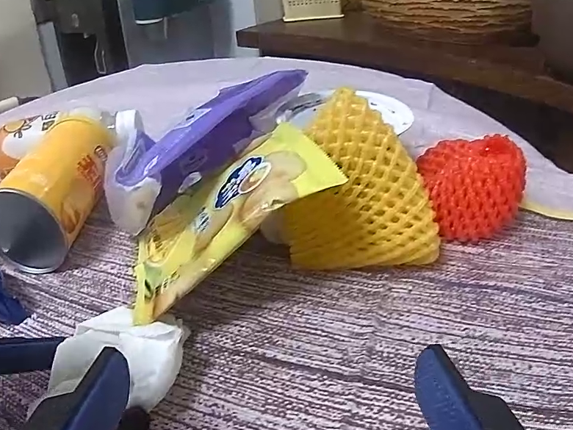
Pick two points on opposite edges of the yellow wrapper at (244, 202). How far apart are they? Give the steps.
Actual span ≈ 12.6 cm
Opposite edges: (136, 281), (319, 148)
Span in pixels = √((319 - 136)² + (281 - 148)²) = 226 px
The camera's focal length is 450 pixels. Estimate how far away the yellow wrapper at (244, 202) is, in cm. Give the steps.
Depth = focal length × actual span / span in pixels = 450 × 12.6 / 226 = 25.1 cm
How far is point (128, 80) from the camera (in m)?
0.609
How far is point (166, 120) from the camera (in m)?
0.464
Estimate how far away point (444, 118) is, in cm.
40.9
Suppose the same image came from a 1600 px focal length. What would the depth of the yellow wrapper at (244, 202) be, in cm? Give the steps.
Depth = focal length × actual span / span in pixels = 1600 × 12.6 / 226 = 89.2 cm
